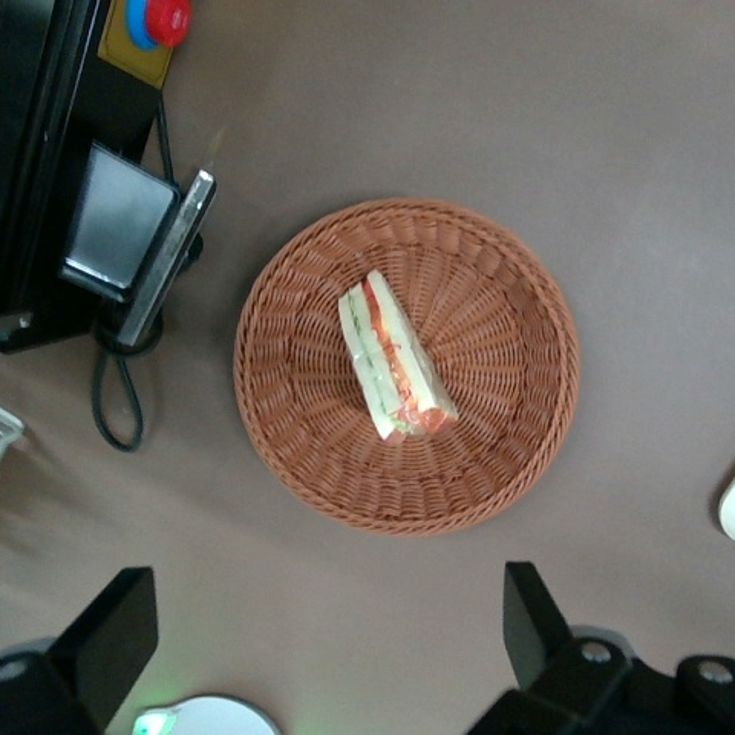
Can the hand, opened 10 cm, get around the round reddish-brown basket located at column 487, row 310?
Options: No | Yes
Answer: No
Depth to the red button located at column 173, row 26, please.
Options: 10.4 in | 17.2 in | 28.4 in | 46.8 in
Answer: 17.2 in
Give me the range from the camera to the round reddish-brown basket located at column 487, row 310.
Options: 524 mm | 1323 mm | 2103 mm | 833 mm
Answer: 524 mm
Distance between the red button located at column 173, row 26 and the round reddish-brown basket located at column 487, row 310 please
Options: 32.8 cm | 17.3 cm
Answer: 32.8 cm
